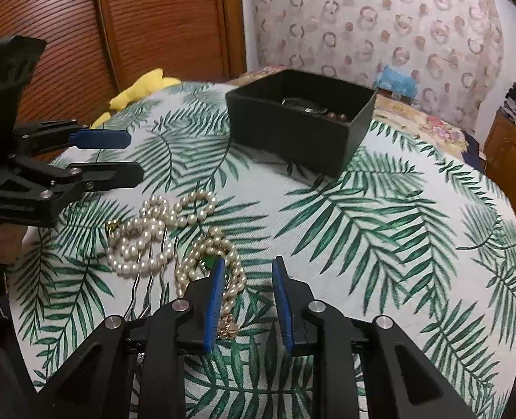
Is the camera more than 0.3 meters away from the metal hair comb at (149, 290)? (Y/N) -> N
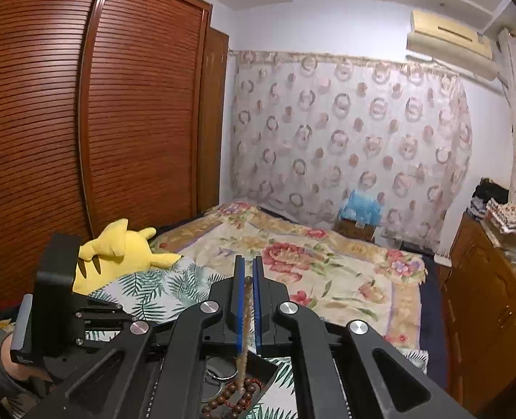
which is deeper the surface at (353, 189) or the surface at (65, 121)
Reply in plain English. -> Of the surface at (353, 189) and the surface at (65, 121), the one sitting further away is the surface at (353, 189).
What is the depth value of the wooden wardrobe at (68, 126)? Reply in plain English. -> The wooden wardrobe at (68, 126) lies at roughly 0.632 meters from the camera.
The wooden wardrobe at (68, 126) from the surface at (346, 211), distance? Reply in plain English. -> Measured point to point, the wooden wardrobe at (68, 126) and the surface at (346, 211) are 2.029 meters apart.
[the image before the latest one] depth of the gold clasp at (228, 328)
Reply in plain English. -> The camera is separated from the gold clasp at (228, 328) by 0.113 meters.
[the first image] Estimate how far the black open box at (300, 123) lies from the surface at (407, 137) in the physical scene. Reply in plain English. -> The surface at (407, 137) and the black open box at (300, 123) are 0.188 meters apart.
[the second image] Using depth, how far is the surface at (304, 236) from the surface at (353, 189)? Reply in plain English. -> The real-world distance between the surface at (304, 236) and the surface at (353, 189) is approximately 0.860 meters.
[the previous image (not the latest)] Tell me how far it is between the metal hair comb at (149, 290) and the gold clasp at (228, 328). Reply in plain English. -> The distance from the metal hair comb at (149, 290) to the gold clasp at (228, 328) is 0.063 meters.
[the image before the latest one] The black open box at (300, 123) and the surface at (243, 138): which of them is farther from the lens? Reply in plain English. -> Between the surface at (243, 138) and the black open box at (300, 123), the one that lies farther from the camera is the surface at (243, 138).
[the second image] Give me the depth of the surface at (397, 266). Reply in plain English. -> The range from the camera to the surface at (397, 266) is 1.056 meters.
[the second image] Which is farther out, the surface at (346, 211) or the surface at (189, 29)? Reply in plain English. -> Measured from the camera, the farther of the surface at (346, 211) and the surface at (189, 29) is the surface at (346, 211).
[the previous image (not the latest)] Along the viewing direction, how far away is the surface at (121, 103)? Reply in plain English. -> The distance from the camera to the surface at (121, 103) is 0.558 meters.
